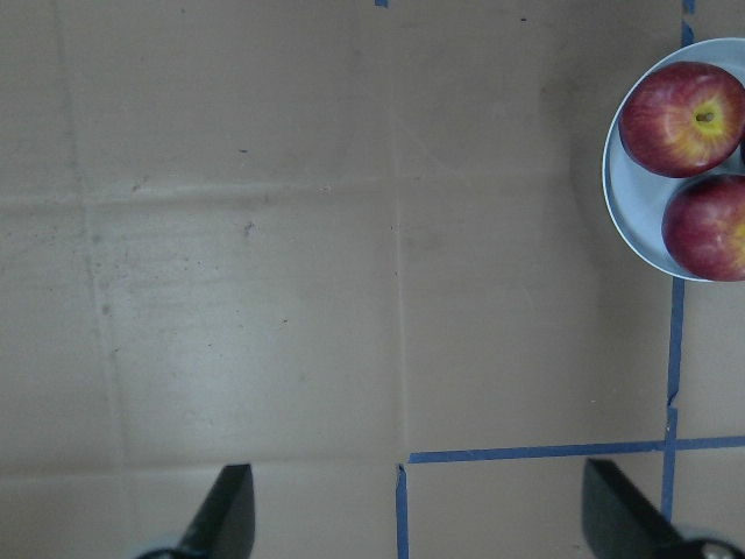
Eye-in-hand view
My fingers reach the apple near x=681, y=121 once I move 0.189 metres to the right, 0.142 metres up and 0.215 metres forward.
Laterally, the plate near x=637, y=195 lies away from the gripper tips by 0.195 metres to the right.
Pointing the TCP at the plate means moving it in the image up.
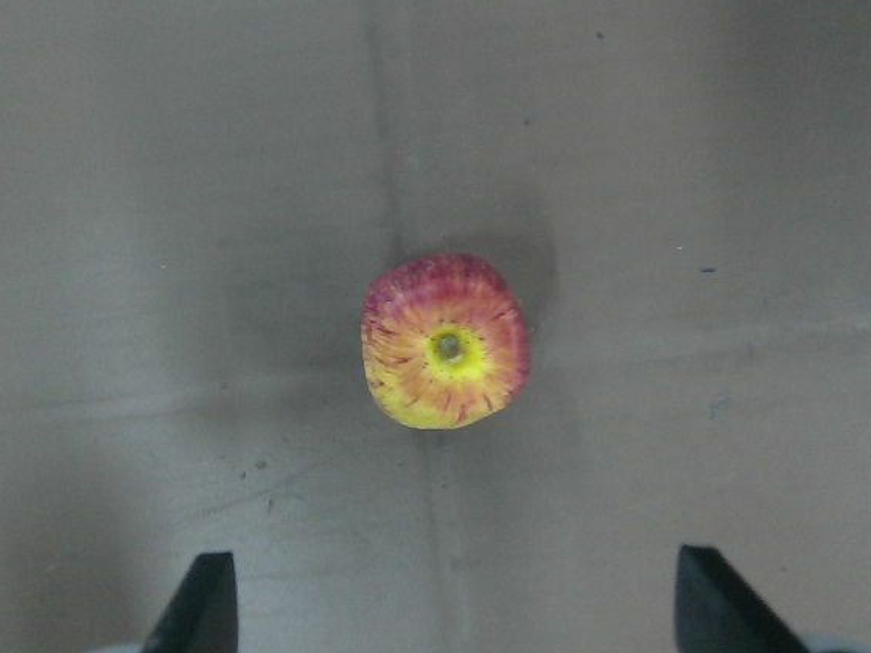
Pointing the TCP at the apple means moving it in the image up.
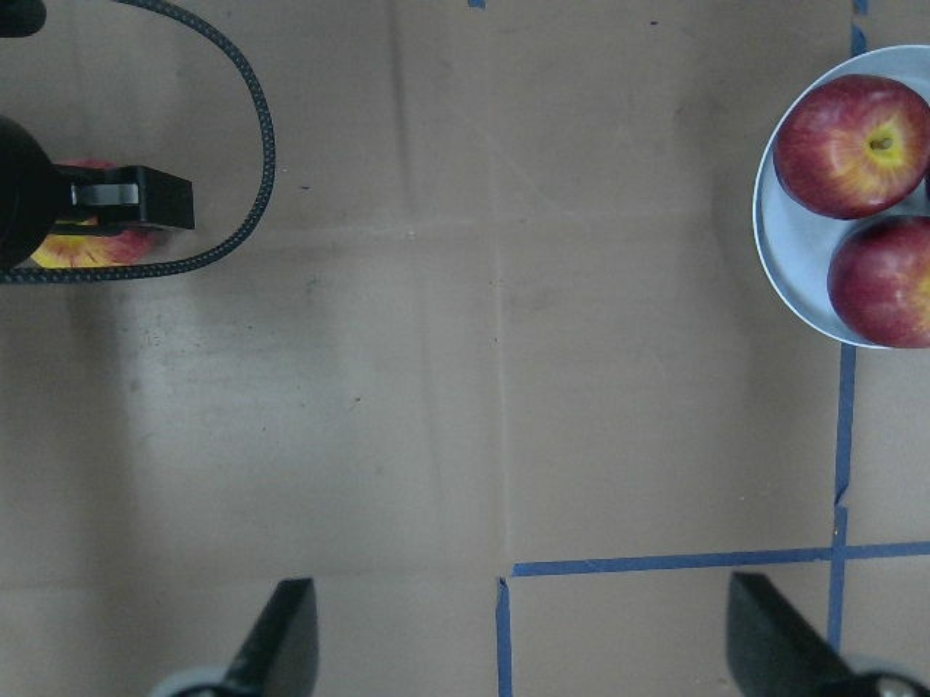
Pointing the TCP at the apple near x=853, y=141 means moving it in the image up.
